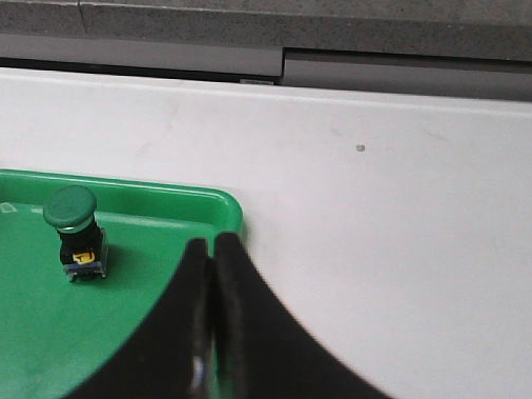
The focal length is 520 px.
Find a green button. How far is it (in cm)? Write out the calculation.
Pixel: (69, 206)
Opposite edges: (55, 227), (85, 187)
Apparent span = √((85 − 55)² + (227 − 187)²) = 50 px
Physical span ≈ 3.6 cm
Distance = focal length × physical span / apparent span = 520 × 3.6 / 50 = 37.4 cm
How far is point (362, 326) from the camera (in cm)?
38.3
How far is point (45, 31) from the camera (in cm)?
59.7
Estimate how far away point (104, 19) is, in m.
0.572
